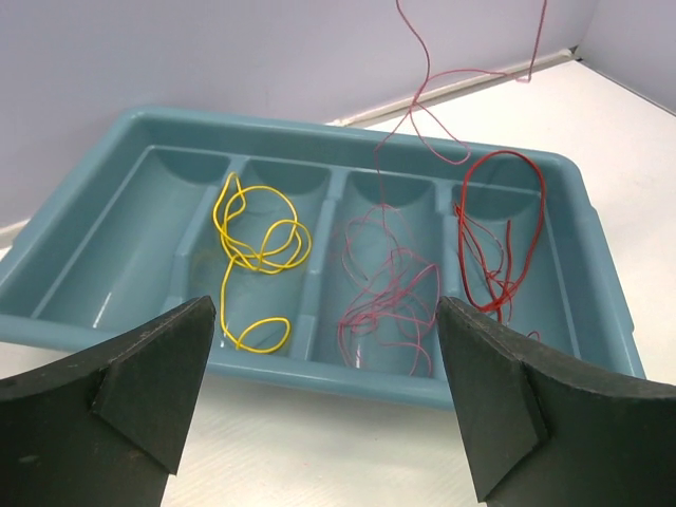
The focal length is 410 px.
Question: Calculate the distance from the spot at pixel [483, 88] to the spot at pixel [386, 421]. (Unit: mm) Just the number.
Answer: 598

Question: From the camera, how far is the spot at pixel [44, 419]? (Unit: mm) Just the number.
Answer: 66

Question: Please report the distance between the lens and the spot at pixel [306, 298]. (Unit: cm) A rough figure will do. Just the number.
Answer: 37

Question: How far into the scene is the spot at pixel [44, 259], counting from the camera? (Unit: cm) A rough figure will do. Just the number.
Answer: 36

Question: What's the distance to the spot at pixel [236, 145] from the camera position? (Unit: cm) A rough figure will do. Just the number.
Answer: 48

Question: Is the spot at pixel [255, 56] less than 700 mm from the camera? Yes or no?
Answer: yes

